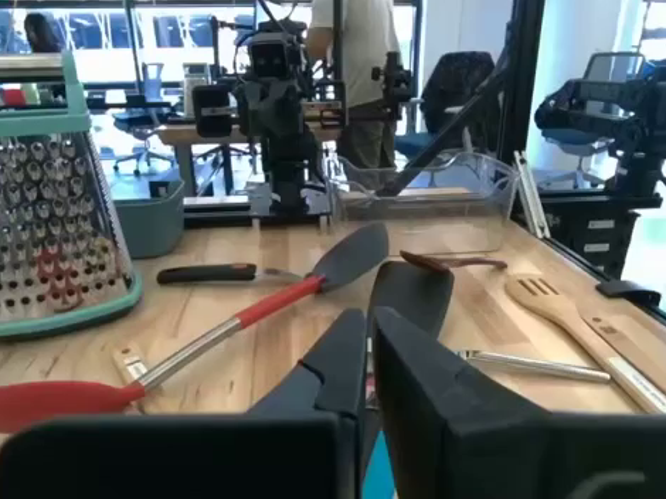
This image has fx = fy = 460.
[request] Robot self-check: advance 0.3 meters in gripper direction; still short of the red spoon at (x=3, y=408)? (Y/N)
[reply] N
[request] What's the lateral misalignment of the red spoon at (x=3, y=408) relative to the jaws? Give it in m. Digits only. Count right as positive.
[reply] -0.219
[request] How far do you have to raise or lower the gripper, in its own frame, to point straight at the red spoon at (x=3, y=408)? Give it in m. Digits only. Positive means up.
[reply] -0.140
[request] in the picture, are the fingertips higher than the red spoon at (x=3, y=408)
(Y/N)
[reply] Y
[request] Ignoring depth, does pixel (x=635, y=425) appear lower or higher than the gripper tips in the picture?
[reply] lower
